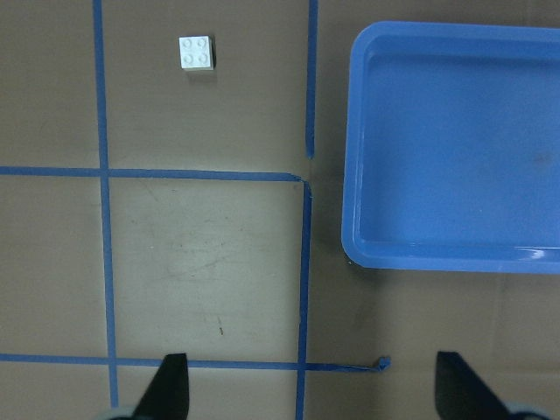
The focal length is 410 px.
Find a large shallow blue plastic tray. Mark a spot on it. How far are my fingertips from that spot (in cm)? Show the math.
Where the fingertips would meet: at (313, 357), depth ≈ 16.0 cm
Large shallow blue plastic tray: at (451, 178), depth ≈ 47.7 cm
Forward = object depth − fingertip depth = 47.7 − 16.0 = 31.7 cm
Right of the fingertips ≈ 18.7 cm
Down from the fingertips ≈ -9.6 cm
Straight-line distance = √(forward² + right² + down²) = √(31.7² + 18.7² + (-9.6)²) = 38.0 cm
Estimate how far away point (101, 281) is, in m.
0.50
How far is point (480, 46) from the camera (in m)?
0.44
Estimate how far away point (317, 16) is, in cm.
44.9
